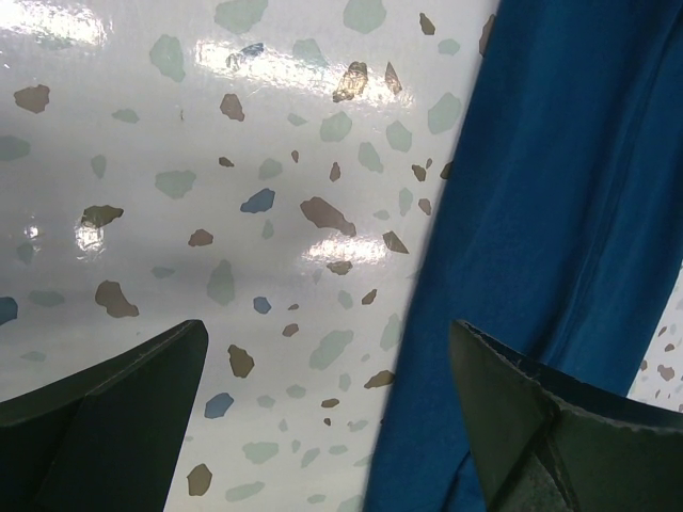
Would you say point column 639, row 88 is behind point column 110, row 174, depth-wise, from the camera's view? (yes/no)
yes
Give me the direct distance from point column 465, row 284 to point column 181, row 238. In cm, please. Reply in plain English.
Straight-line distance, point column 465, row 284 to point column 181, row 238: 14.6 cm.
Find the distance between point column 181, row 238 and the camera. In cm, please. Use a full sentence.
The camera sees point column 181, row 238 at a depth of 17.4 cm.
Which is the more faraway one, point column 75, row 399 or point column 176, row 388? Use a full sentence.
Between point column 75, row 399 and point column 176, row 388, the object deeper in the scene is point column 176, row 388.
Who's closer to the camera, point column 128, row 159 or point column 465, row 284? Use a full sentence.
Comparing point column 128, row 159 and point column 465, row 284, the smaller distance from the camera belongs to point column 128, row 159.
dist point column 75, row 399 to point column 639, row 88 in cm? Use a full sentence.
A string stretched from point column 75, row 399 to point column 639, row 88 would measure 28.1 cm.
